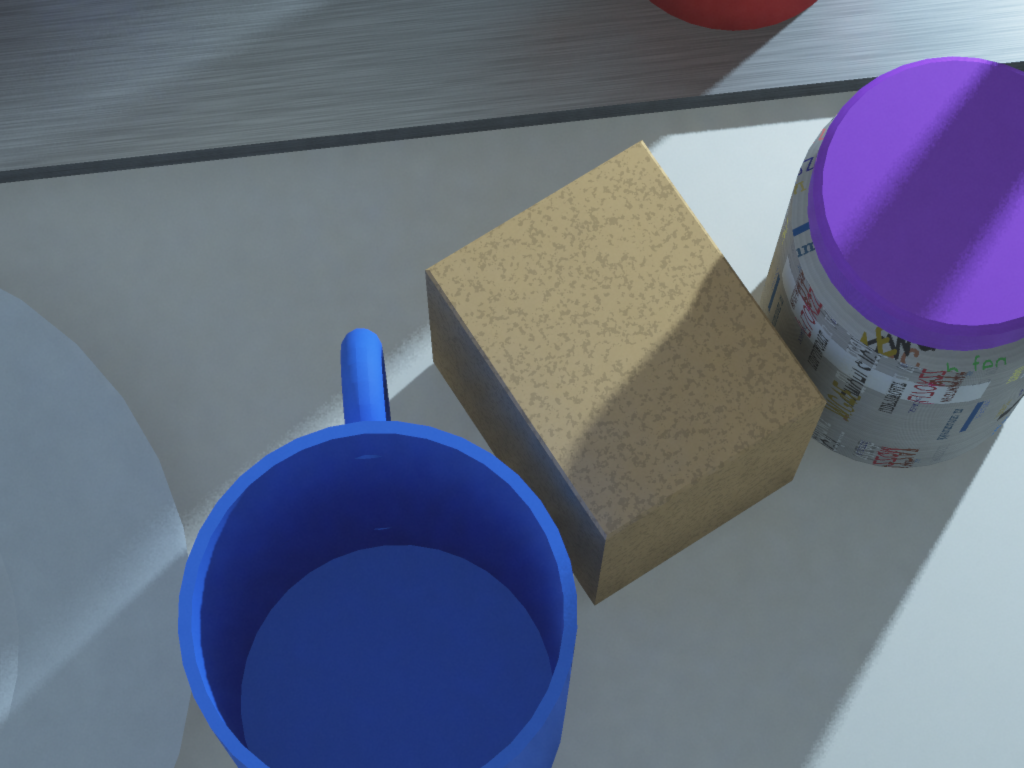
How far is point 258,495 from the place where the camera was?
581 mm

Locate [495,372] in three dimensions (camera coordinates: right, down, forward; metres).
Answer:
(-0.004, -0.003, 0.616)

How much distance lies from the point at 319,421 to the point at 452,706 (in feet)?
0.289

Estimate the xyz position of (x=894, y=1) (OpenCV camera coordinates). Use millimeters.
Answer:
(110, -110, 721)

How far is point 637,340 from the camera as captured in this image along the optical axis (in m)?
0.618

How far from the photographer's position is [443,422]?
693 mm

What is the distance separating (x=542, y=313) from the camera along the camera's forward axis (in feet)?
2.035

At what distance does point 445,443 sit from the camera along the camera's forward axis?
0.572 metres

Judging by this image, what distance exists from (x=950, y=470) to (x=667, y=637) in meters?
0.091

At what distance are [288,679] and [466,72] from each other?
0.179 meters

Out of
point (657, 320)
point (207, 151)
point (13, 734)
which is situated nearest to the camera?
point (657, 320)

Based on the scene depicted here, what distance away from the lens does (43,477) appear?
67.7cm

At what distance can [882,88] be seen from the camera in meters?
0.599

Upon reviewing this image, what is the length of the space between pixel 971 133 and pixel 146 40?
0.813ft

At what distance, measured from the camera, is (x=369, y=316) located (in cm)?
70.2

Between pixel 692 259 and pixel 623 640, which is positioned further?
pixel 623 640

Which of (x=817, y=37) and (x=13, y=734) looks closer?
(x=13, y=734)

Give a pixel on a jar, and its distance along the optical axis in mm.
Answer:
[910, 263], 586 mm
